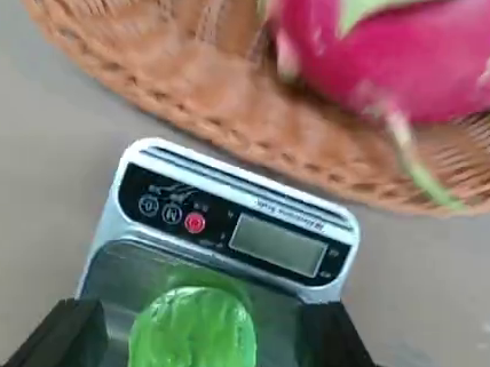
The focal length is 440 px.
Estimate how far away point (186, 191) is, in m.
0.257
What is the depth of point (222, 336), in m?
0.205
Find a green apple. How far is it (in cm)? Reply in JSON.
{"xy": [191, 359], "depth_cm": 19.3}
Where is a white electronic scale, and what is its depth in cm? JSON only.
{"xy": [206, 271], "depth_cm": 26.0}
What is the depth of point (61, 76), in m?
0.268
